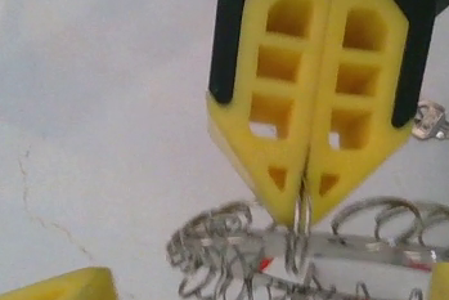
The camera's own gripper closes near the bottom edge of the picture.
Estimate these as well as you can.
The left/right gap between the gripper fingers and the silver key at (x=432, y=122) measures 4.0 inches right.
Measured from the camera, the silver key at (x=432, y=122) is 12.3 inches away.
